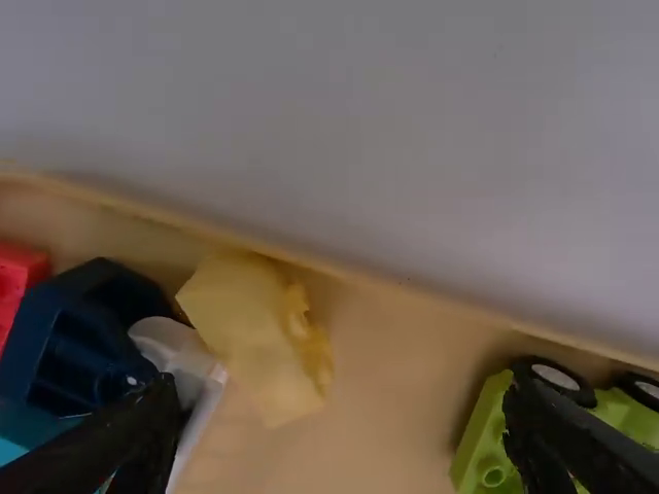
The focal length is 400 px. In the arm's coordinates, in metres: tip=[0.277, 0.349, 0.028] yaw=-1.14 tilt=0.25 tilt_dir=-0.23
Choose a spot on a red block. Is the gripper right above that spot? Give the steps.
Red block: at (24, 267)
Going straight down, the gripper lands at: (317, 310)
Error right in the image ~ -0.088 m
Error up in the image ~ 0.023 m
Image right, in the arm's axes = (cos(yaw), sin(yaw)) = (cos(-1.14), sin(-1.14)) = (0.418, -0.909)
Image up, in the arm's axes = (-sin(yaw), cos(yaw)) = (0.909, 0.418)
Move = error right * image right + error up * image up = -0.088 * (0.418, -0.909) + 0.023 * (0.909, 0.418) = (-0.016, 0.090) m
Goal = tip + move = (0.277, 0.349) + (-0.016, 0.090) = (0.261, 0.439) m
Distance to move = sqrt((-0.016)**2 + 0.090**2) = 0.091 m
Lined up (within 0.02 m)? 0.091 >= 0.02, so no
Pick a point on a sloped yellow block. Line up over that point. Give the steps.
Sloped yellow block: at (245, 311)
Going straight down, the gripper lands at: (317, 310)
Error right in the image ~ -0.022 m
Error up in the image ~ 0.011 m
Image right, in the arm's axes = (cos(yaw), sin(yaw)) = (cos(-1.14), sin(-1.14)) = (0.418, -0.909)
Image up, in the arm's axes = (-sin(yaw), cos(yaw)) = (0.909, 0.418)
Move = error right * image right + error up * image up = -0.022 * (0.418, -0.909) + 0.011 * (0.909, 0.418) = (0.001, 0.025) m
Goal = tip + move = (0.277, 0.349) + (0.001, 0.025) = (0.278, 0.374) m
Distance to move = sqrt(0.001**2 + 0.025**2) = 0.025 m
Already lined up (within 0.02 m)? 0.025 >= 0.02, so no
